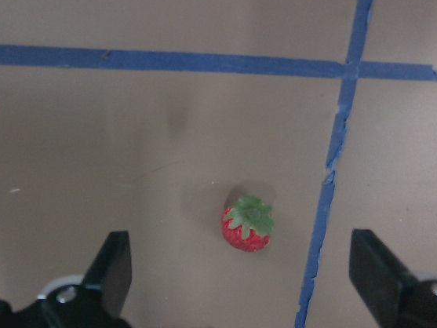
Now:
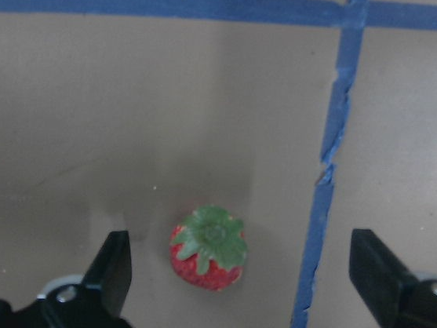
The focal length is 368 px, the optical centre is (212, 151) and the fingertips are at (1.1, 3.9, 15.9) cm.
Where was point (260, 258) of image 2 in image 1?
[281, 236]
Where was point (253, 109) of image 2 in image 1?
[281, 131]
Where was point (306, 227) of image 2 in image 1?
[314, 215]
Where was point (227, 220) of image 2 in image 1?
[261, 205]
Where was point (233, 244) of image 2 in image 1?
[265, 221]
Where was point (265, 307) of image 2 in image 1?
[283, 274]
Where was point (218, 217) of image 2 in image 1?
[255, 203]
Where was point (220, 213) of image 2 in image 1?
[256, 200]
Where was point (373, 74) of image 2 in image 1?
[363, 109]
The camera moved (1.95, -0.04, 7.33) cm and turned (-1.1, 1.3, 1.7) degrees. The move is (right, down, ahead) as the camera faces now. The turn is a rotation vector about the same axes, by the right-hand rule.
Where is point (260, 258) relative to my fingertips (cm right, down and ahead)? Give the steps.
Same point in image 1: (281, 236)
Lens distortion: small
With the camera's turn undone = (281, 236) rotated by (1.1, -1.3, -1.7) degrees = (274, 226)
Parallax in y = 226 - 258 = -32 px
Pixels from centre = 226 - 151 = 75 px
Depth = (focal length · move down - pixels from centre · move ahead) / parallax = (368 · (-0.04) - 75 · 7.33) / (-32) = (-14.72 - 549.75) / (-32) = -564.47 / (-32) = 17.6 cm
Right of the camera = (x - centre x) · depth / focal length = (260 - 212) · 17.6 / 368 = 2.3 cm
Down from the camera = (y - centre y) · depth / focal length = (258 - 151) · 17.6 / 368 = 5.1 cm
From the fingertips = (right, down, depth) - fingertips = (2.3, 5.1, 17.6) - (1.1, 3.9, 15.9) = (1.2, 1.2, 1.7) cm
Is that point where the fingertips would close? no
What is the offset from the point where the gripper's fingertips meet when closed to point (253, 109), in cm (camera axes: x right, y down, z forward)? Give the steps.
Same point in image 1: (281, 131)
Lens distortion: small
With the camera's turn undone = (281, 131) rotated by (1.1, -1.3, -1.7) degrees = (272, 122)
Parallax in x = 272 - 253 = 19 px
Pixels from centre = 272 - 212 = 60 px
Depth = (focal length · move right - pixels from centre · move ahead) / parallax = (368 · 1.95 - 60 · 7.33) / 19 = (717.6 - 439.8) / 19 = 277.8 / 19 = 14.6 cm
Right of the camera = (x - centre x) · depth / focal length = (253 - 212) · 14.6 / 368 = 1.6 cm
Down from the camera = (y - centre y) · depth / focal length = (109 - 151) · 14.6 / 368 = -1.7 cm
From the fingertips = (right, down, depth) - fingertips = (1.6, -1.7, 14.6) - (1.1, 3.9, 15.9) = (0.5, -5.6, -1.3) cm
Is that point where the fingertips would close? no
